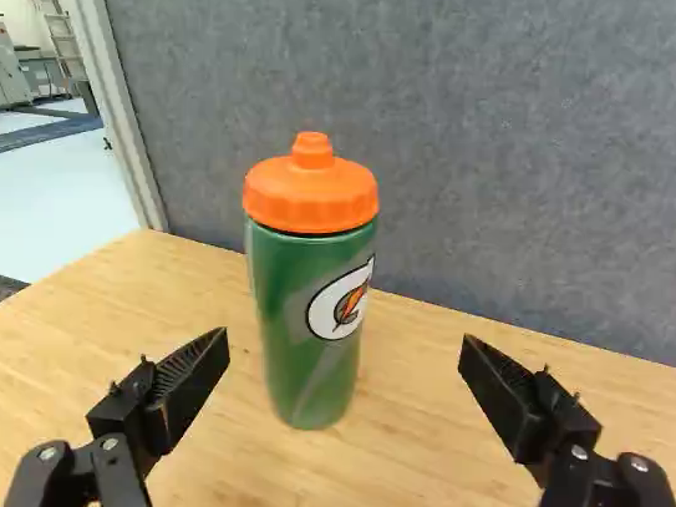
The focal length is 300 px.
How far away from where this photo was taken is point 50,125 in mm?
3384

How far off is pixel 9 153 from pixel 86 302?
3.775 metres

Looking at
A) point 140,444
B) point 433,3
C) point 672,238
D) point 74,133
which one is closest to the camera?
point 140,444

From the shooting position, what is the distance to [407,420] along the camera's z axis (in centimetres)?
25.1

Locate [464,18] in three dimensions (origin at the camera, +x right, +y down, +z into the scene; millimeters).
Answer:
(106, -196, 253)

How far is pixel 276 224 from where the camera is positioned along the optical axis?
13.9 cm

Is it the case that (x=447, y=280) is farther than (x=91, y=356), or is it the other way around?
(x=447, y=280)

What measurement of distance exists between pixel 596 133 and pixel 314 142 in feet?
0.894

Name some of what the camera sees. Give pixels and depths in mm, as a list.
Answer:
- orange lid [310,197]: 135 mm
- round white emblem [340,298]: 162 mm
- green bottle [308,289]: 154 mm
- grey partition [493,145]: 292 mm

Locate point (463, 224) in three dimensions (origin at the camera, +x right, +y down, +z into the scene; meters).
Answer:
(0.144, -0.032, 0.340)

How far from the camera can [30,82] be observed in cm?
425.7

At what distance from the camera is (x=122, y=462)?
0.306 feet

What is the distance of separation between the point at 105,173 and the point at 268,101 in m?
2.818

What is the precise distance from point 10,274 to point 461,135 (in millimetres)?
2042

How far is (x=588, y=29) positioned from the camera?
0.758 feet

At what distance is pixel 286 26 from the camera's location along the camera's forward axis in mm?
299

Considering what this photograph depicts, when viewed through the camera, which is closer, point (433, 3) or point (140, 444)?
point (140, 444)

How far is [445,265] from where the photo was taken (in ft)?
1.223
